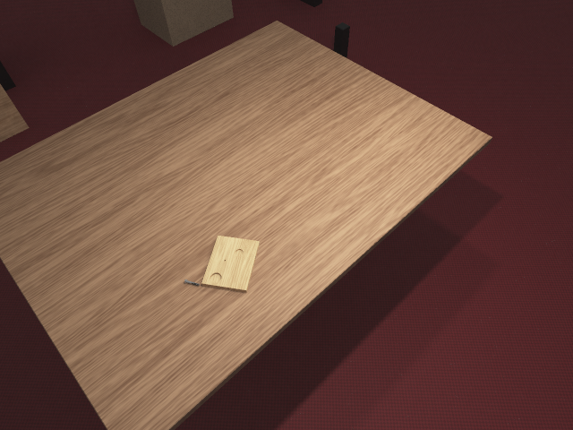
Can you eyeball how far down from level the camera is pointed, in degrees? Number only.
53
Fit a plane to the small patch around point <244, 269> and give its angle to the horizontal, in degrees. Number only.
0
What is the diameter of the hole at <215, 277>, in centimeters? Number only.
3
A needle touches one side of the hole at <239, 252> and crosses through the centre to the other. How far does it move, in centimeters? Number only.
2
